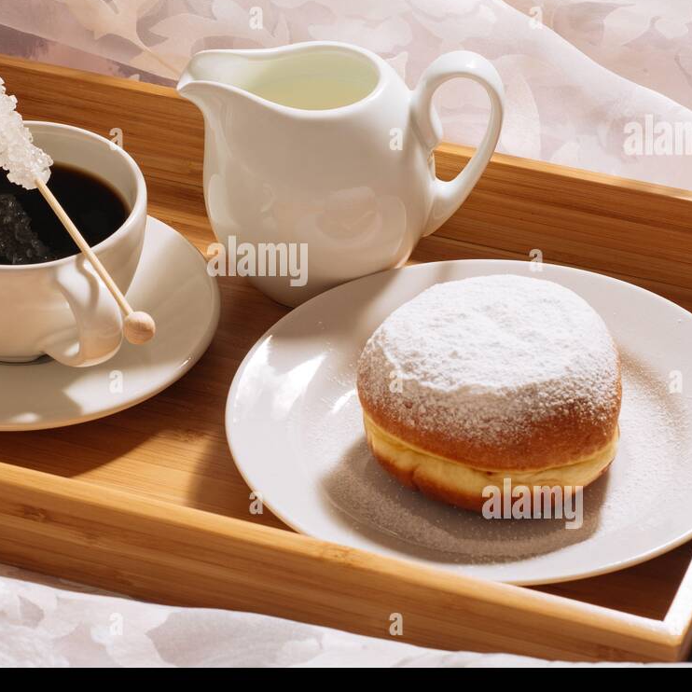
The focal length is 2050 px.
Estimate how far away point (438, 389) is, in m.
0.690
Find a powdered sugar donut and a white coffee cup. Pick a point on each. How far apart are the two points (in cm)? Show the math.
Powdered sugar donut: at (491, 388), depth ≈ 68.4 cm
White coffee cup: at (18, 289), depth ≈ 71.8 cm
Offset across the image ≈ 16.5 cm
Depth offset = 71.8 − 68.4 = 3.4 cm
Distance = √(offset across the image² + depth offset²) = √(16.5² + 3.4²) = 16.8 cm
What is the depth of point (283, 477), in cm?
71.2
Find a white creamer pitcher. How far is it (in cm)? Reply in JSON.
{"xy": [325, 159], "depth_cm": 75.8}
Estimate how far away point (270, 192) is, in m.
0.766
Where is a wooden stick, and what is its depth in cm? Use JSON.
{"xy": [131, 317], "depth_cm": 72.7}
